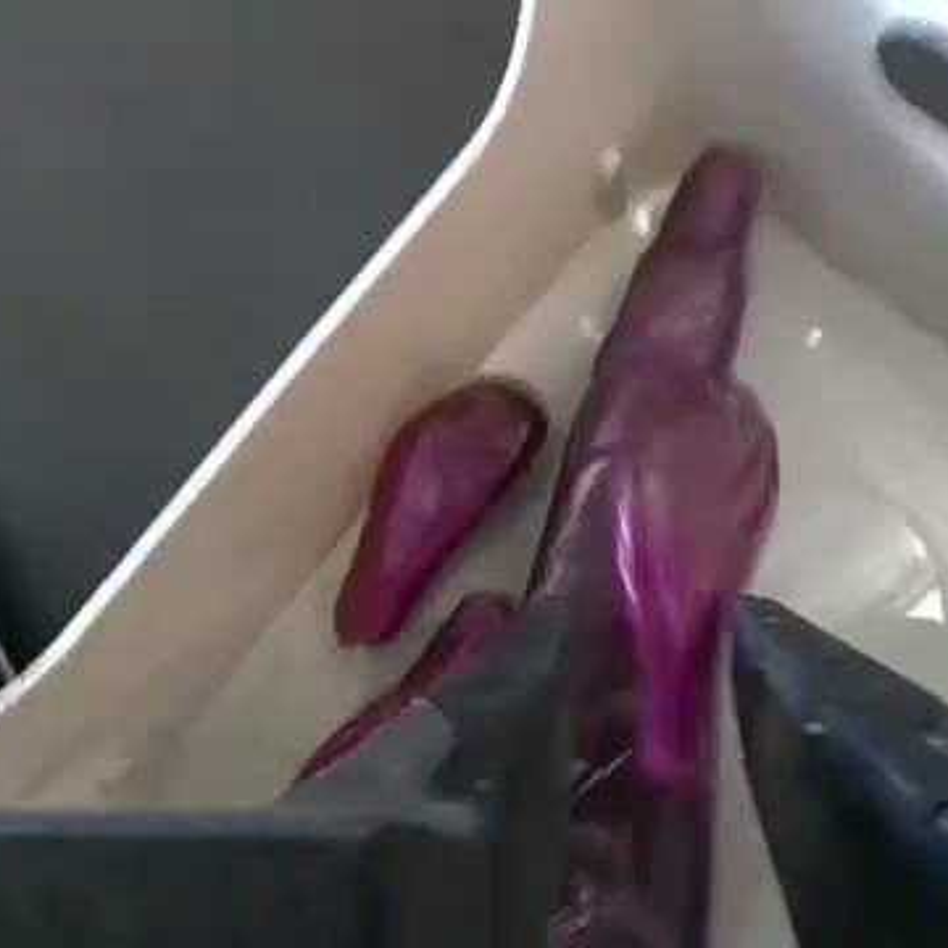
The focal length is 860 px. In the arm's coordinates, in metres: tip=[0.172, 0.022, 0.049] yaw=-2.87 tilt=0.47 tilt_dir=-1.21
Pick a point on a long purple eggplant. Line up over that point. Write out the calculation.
Long purple eggplant: at (664, 475)
Spot straight below the gripper: (649, 625)
Offset right in the image ≈ 0.003 m
Offset up in the image ≈ 0.023 m
Image right, in the arm's axes = (cos(yaw), sin(yaw)) = (cos(-2.87), sin(-2.87)) = (-0.963, -0.268)
Image up, in the arm's axes = (-sin(yaw), cos(yaw)) = (0.268, -0.963)
Move = offset right · image right + offset up · image up = 0.003 · (-0.963, -0.268) + 0.023 · (0.268, -0.963) = (0.003, -0.023) m
Target = tip + move = (0.172, 0.022) + (0.003, -0.023) = (0.175, -0.001) m
Distance to move = √(0.003² + (-0.023)²) = 0.023 m
Lined up to begin with (within 0.02 m)? 0.023 ≥ 0.02, so no
